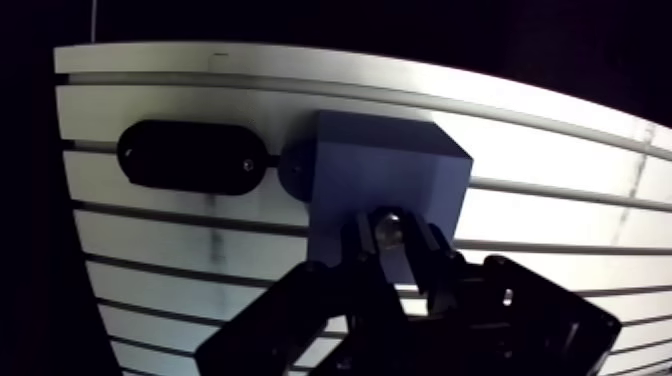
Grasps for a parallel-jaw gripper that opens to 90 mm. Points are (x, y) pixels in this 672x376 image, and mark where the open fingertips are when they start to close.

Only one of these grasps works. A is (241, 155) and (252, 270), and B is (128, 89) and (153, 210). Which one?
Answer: B

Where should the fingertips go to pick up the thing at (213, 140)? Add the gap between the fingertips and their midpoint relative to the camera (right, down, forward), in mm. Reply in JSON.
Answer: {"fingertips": [[191, 105], [193, 201]], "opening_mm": 67, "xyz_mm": [-85, -24, 241]}

